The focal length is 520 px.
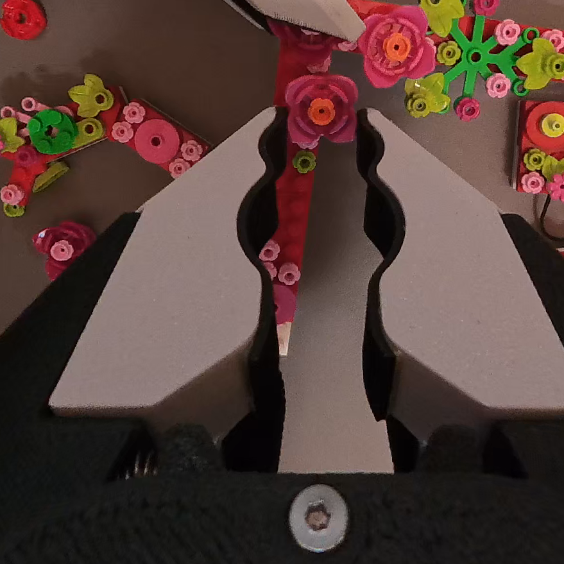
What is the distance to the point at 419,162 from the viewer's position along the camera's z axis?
0.10 meters

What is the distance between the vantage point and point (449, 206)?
0.308ft

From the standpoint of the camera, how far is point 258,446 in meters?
0.23

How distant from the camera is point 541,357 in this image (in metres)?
0.07

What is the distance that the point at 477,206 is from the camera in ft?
0.31

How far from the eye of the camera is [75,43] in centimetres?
18.8

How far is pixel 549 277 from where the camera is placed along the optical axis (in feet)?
0.26

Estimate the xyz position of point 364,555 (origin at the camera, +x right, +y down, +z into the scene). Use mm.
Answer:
(8, 24, 55)

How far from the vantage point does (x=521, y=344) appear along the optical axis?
0.239 feet

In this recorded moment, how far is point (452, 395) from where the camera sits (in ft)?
0.23
